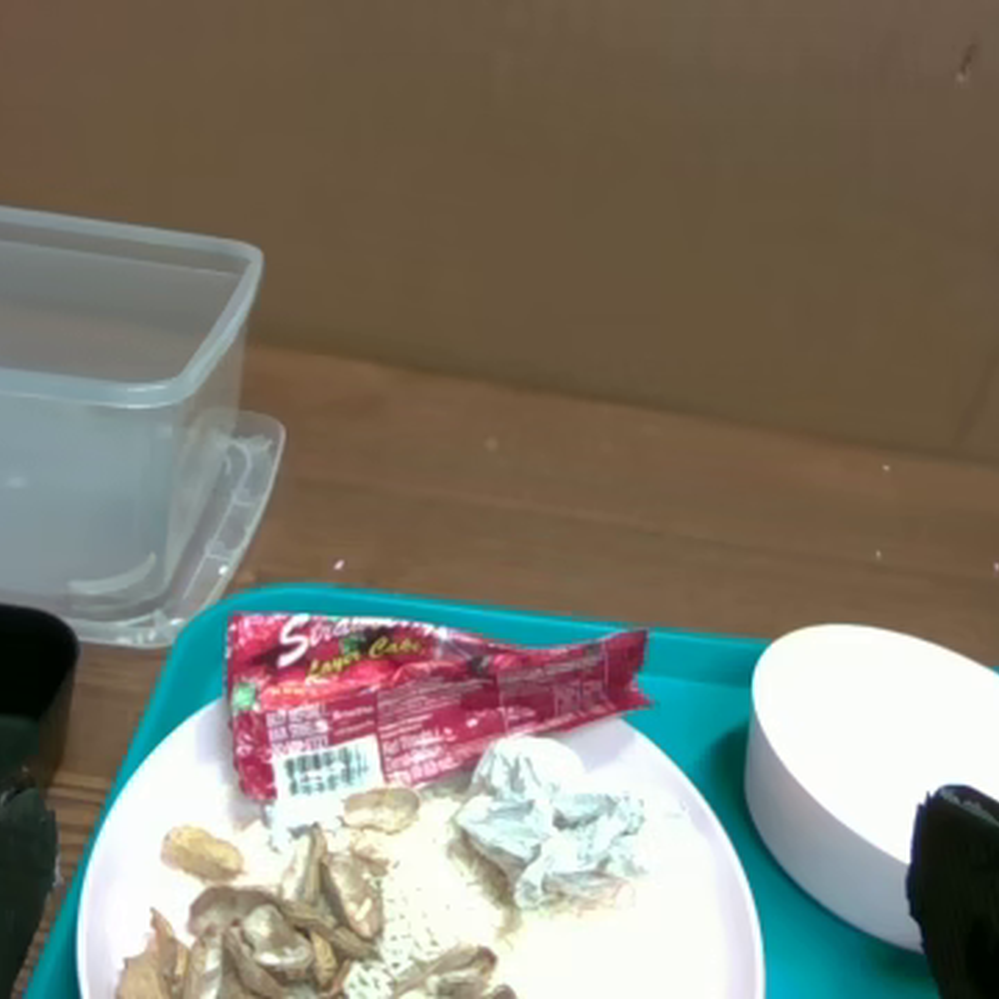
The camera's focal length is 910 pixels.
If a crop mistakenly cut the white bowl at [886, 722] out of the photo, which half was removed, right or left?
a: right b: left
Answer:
a
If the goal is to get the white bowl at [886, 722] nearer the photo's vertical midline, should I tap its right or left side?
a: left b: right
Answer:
b
